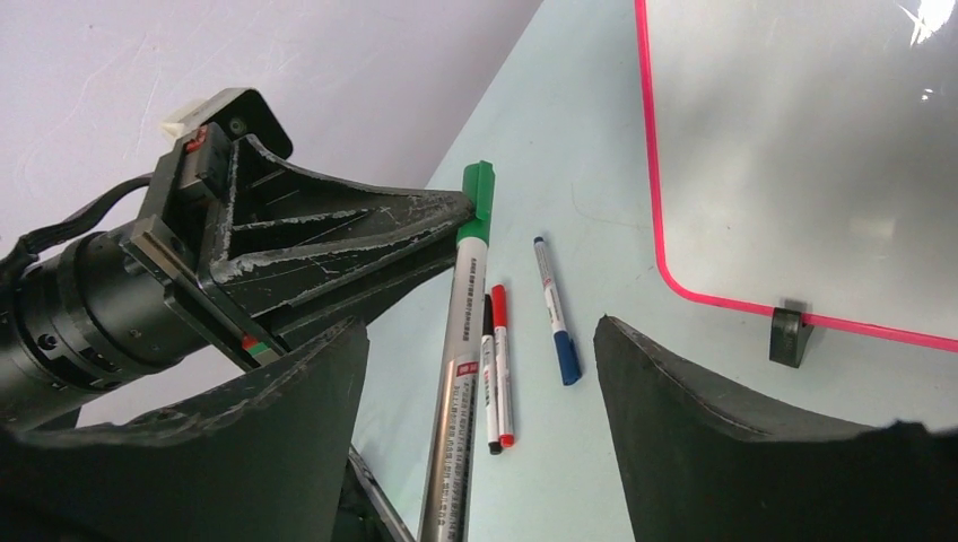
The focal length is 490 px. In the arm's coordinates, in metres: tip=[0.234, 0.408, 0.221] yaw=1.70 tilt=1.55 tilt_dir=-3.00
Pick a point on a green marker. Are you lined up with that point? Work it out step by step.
Green marker: at (444, 516)
Spot straight below the gripper: (481, 328)
Error right in the image ≈ 0.004 m
Error up in the image ≈ -0.056 m
Image right, in the arm's axes = (cos(yaw), sin(yaw)) = (cos(1.70), sin(1.70)) = (-0.129, 0.992)
Image up, in the arm's axes = (-sin(yaw), cos(yaw)) = (-0.992, -0.129)
Move = error right * image right + error up * image up = 0.004 * (-0.129, 0.992) + (-0.056) * (-0.992, -0.129) = (0.055, 0.011) m
Target = tip + move = (0.234, 0.408) + (0.055, 0.011) = (0.289, 0.419) m
Distance to move = sqrt(0.055^2 + 0.011^2) = 0.056 m
Lined up (within 0.02 m)? 0.056 >= 0.02, so no
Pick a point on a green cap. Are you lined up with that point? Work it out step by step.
Green cap: at (477, 175)
Spot straight below the gripper: (481, 328)
Error right in the image ≈ 0.006 m
Error up in the image ≈ 0.057 m
Image right, in the arm's axes = (cos(yaw), sin(yaw)) = (cos(1.70), sin(1.70)) = (-0.129, 0.992)
Image up, in the arm's axes = (-sin(yaw), cos(yaw)) = (-0.992, -0.129)
Move = error right * image right + error up * image up = 0.006 * (-0.129, 0.992) + 0.057 * (-0.992, -0.129) = (-0.057, -0.001) m
Target = tip + move = (0.234, 0.408) + (-0.057, -0.001) = (0.177, 0.407) m
Distance to move = sqrt((-0.057)^2 + (-0.001)^2) = 0.057 m
Lined up (within 0.02 m)? 0.057 >= 0.02, so no
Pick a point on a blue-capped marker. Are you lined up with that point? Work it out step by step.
Blue-capped marker: at (569, 369)
Spot straight below the gripper: (481, 328)
Error right in the image ≈ -0.080 m, after correcting for the viewing angle (in raw pixels, the point is right of the landing spot)
Error up in the image ≈ 0.083 m, after correcting for the viewing angle (in raw pixels, the point is below the landing spot)
Image right, in the arm's axes = (cos(yaw), sin(yaw)) = (cos(1.70), sin(1.70)) = (-0.129, 0.992)
Image up, in the arm's axes = (-sin(yaw), cos(yaw)) = (-0.992, -0.129)
Move = error right * image right + error up * image up = -0.080 * (-0.129, 0.992) + 0.083 * (-0.992, -0.129) = (-0.072, -0.090) m
Target = tip + move = (0.234, 0.408) + (-0.072, -0.090) = (0.162, 0.318) m
Distance to move = sqrt((-0.072)^2 + (-0.090)^2) = 0.115 m
Lined up (within 0.02 m)? 0.115 >= 0.02, so no
